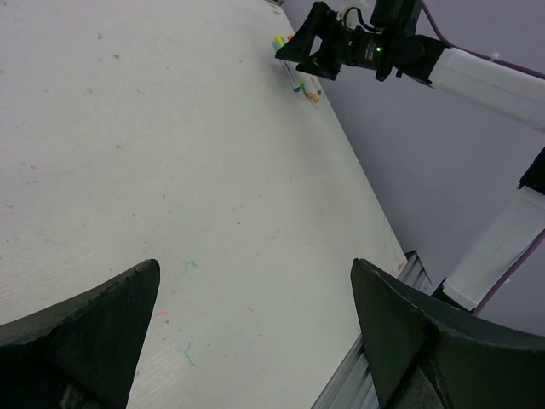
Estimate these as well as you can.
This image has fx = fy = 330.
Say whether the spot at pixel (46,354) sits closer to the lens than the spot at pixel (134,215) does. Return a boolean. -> True
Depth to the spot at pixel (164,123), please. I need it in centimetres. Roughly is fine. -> 41
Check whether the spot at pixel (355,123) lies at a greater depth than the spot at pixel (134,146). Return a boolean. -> True
